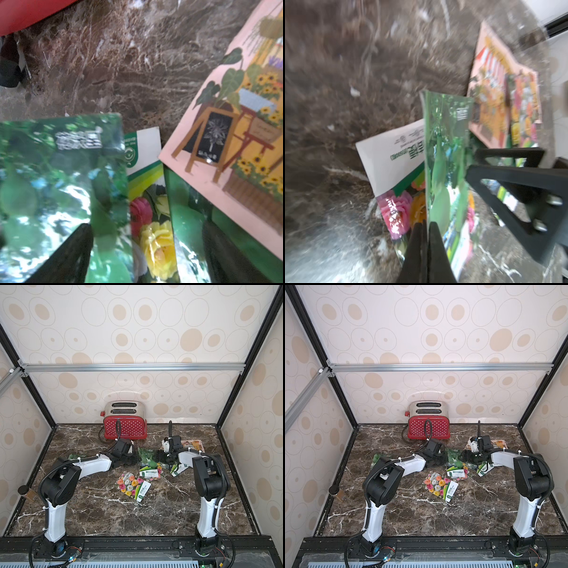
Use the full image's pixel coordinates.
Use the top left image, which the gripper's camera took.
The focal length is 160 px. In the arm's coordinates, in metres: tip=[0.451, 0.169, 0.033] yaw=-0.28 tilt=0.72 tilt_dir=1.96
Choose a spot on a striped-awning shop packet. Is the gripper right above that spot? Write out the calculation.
Striped-awning shop packet: at (276, 123)
Spot straight below the gripper: (158, 221)
Offset right in the image ≈ 0.065 m
Offset up in the image ≈ 0.057 m
Image right, in the arm's axes = (cos(yaw), sin(yaw)) = (cos(-0.28), sin(-0.28)) = (0.961, -0.276)
Image up, in the arm's axes = (-sin(yaw), cos(yaw)) = (0.276, 0.961)
Move = offset right × image right + offset up × image up = 0.065 × (0.961, -0.276) + 0.057 × (0.276, 0.961) = (0.078, 0.037) m
New position = tip + move = (0.451, 0.169) + (0.078, 0.037) = (0.529, 0.206) m
Length of the move = √(0.078² + 0.037²) = 0.086 m
Lined up (within 0.02 m)? 0.086 ≥ 0.02, so no
